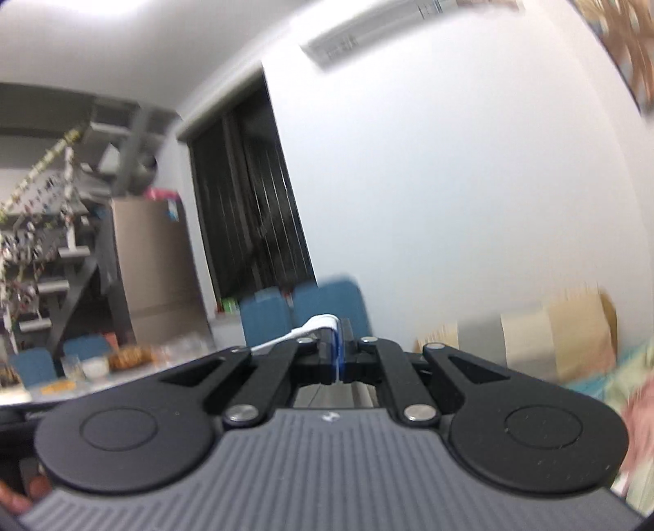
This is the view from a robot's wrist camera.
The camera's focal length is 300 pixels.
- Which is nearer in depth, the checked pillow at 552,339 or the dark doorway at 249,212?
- The checked pillow.
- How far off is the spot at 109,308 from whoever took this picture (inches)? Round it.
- 69in.
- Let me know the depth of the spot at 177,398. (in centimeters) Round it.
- 6cm.
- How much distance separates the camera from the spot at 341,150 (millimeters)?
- 1406mm.
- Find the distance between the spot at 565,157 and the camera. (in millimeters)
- 904mm.
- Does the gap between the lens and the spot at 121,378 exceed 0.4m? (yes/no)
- Yes.
